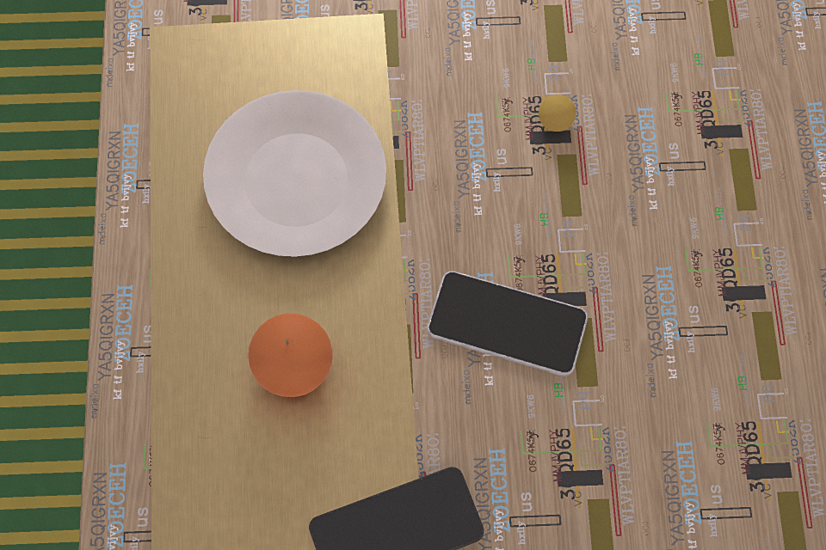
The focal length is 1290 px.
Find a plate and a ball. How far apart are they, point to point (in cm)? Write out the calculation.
Plate: pixel (294, 173), depth ~ 137.2 cm
Ball: pixel (557, 113), depth ~ 136.5 cm
Offset in the image plane ~ 28.5 cm
Depth offset = 137.2 - 136.5 = 0.7 cm
Total distance = sqrt(offset in the image plane**2 + depth offset**2) = sqrt(28.5**2 + 0.7**2) = 28.5 cm
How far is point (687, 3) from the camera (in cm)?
145.7
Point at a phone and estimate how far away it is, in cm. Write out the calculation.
Pixel: (508, 323)
Edge pixels: (434, 301), (580, 344)
Apparent size = sqrt((580 - 434)**2 + (344 - 301)**2) = 152 px
Actual size ~ 15.4 cm
Depth = focal length * actual size / apparent size = 1290 * 15.4 / 152 = 130.7 cm
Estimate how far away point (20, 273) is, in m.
2.24
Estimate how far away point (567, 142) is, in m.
1.40
